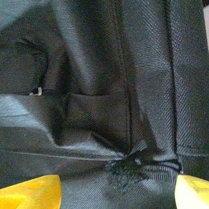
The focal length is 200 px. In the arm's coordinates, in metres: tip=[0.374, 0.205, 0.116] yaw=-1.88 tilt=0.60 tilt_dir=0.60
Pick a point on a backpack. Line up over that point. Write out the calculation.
Backpack: pixel (122, 93)
Where the gripper would land: (147, 160)
Gap right in the image ≈ -0.020 m
Gap up in the image ≈ 0.043 m
Image right, in the arm's axes = (cos(yaw), sin(yaw)) = (cos(-1.88), sin(-1.88)) = (-0.304, -0.953)
Image up, in the arm's axes = (-sin(yaw), cos(yaw)) = (0.953, -0.304)
Move = gap right × image right + gap up × image up = -0.020 × (-0.304, -0.953) + 0.043 × (0.953, -0.304) = (0.047, 0.006) m
Goal = tip + move = (0.374, 0.205) + (0.047, 0.006) = (0.421, 0.211) m
Length of the move = √(0.047² + 0.006²) = 0.047 m
Lined up already (within 0.02 m)? 0.047 ≥ 0.02, so no
